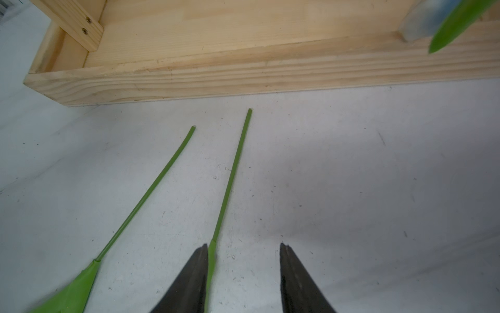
am i left of the yellow tulip at column 232, row 176 Answer: No.
How much does the wrist need to advance for the fingertips to be even with the yellow tulip at column 232, row 176? Round it. Answer: ~11 centimeters.
